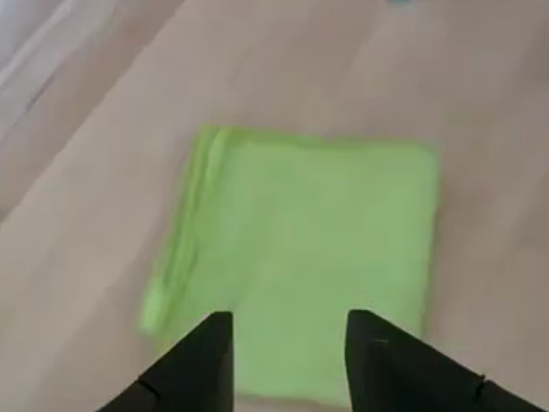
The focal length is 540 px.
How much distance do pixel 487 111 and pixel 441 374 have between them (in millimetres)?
302

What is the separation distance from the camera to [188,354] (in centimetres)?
8.1

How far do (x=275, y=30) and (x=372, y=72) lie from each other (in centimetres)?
7.7

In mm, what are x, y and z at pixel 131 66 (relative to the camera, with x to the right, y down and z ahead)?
(-105, -102, 397)

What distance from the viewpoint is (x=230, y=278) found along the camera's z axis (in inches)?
12.47

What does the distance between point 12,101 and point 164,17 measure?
0.13m

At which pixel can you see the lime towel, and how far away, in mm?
(303,257), 319 mm

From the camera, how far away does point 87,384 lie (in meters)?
0.30

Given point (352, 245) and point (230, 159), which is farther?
point (230, 159)

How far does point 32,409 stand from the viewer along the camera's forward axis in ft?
0.97

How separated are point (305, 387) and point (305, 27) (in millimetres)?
246

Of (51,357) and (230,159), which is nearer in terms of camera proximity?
(51,357)

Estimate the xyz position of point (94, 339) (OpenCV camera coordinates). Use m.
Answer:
(-0.107, 0.079, 0.309)

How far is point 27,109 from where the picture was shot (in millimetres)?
391

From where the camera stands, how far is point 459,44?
0.37 metres

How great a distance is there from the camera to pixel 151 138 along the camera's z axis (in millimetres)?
367

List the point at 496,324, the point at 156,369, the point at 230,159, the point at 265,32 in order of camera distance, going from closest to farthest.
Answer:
the point at 156,369 < the point at 496,324 < the point at 230,159 < the point at 265,32

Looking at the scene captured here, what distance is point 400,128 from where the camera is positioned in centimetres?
34.9
